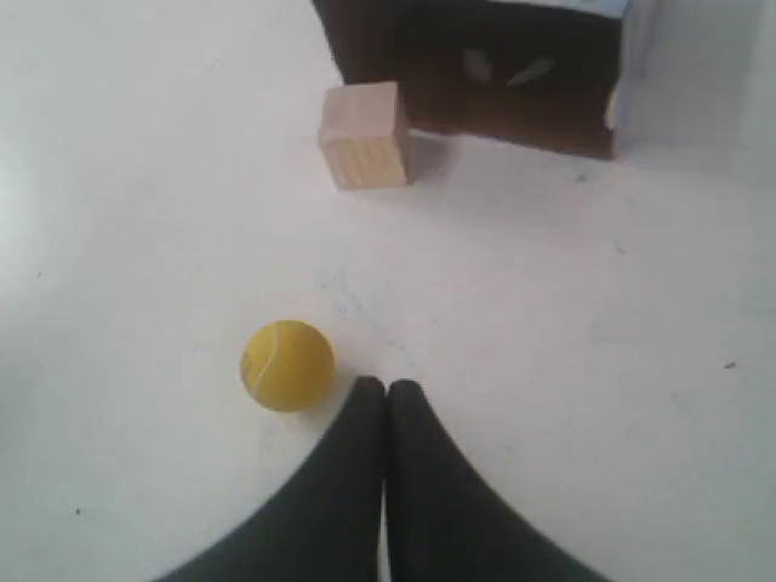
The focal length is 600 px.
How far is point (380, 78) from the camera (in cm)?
53.9
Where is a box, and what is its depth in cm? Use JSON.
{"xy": [540, 73], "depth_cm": 51.5}
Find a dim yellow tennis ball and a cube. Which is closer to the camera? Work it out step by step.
Dim yellow tennis ball: pixel (286, 366), depth ~ 35.7 cm
Cube: pixel (365, 136), depth ~ 44.3 cm
Depths: 35.7 < 44.3
Closer: dim yellow tennis ball
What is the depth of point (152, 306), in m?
0.470
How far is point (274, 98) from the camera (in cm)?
57.8
